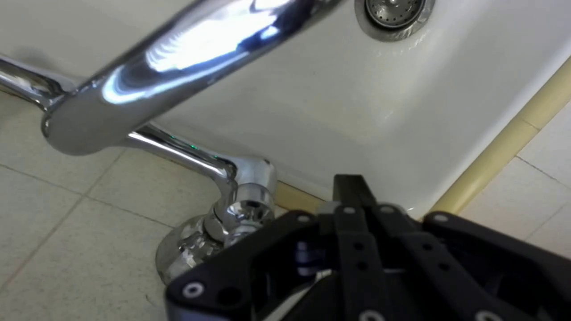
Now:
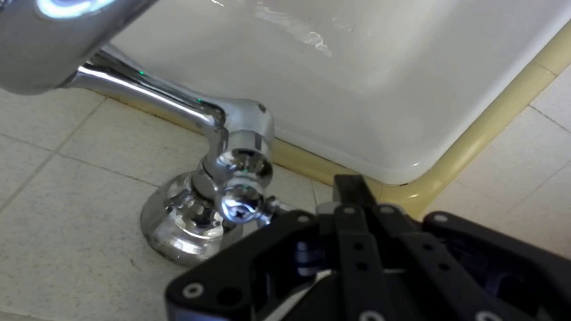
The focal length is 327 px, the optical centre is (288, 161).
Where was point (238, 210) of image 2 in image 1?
hidden
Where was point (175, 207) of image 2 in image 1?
[188, 248]
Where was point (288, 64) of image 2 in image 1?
[294, 112]
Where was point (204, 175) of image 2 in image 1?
[215, 220]
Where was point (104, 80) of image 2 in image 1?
[138, 141]
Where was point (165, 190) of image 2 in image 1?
[179, 231]
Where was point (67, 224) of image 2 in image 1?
[92, 262]
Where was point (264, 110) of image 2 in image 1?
[269, 164]
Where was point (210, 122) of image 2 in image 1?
[223, 175]
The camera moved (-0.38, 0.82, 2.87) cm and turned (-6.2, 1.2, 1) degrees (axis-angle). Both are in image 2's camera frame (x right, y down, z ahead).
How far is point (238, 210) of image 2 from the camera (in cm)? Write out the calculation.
Same point in image 1: hidden, so can't triangulate
Depth by eye ≈ 13.9 cm
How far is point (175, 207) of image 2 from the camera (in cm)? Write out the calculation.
Same point in image 1: (188, 248)
Lens distortion: small
With the camera's turn undone = (188, 248) rotated by (6.2, -1.2, -1) degrees = (184, 213)
Shift in x = 184 - 175 = 9 px, too small to triangulate
Depth by eye ≈ 21.4 cm
